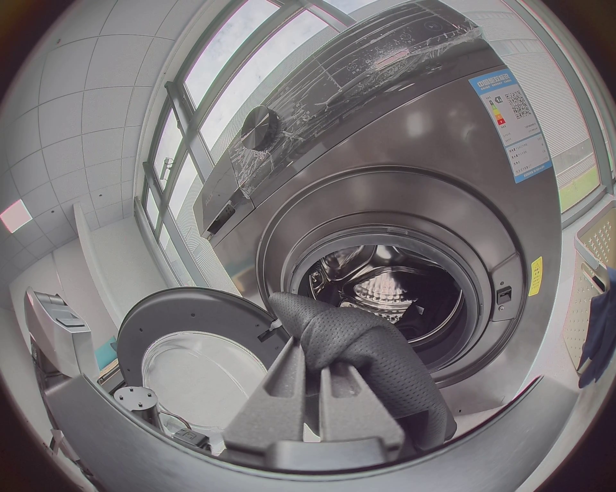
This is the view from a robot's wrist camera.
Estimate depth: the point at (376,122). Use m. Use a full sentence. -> From the lens, the point at (376,122) is about 0.133 meters away.
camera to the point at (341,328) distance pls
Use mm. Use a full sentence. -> Measured from the camera, the point at (341,328) is 71 millimeters away.
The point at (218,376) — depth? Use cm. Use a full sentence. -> In this image, the depth of the point at (218,376) is roughly 23.2 centimeters.
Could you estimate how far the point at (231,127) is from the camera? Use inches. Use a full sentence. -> The z-distance from the camera to the point at (231,127) is 43.2 inches.
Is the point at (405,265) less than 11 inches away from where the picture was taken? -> Nope
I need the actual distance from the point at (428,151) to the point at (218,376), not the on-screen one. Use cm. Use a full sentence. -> The distance separating the point at (428,151) and the point at (218,376) is roughly 44.4 centimeters.
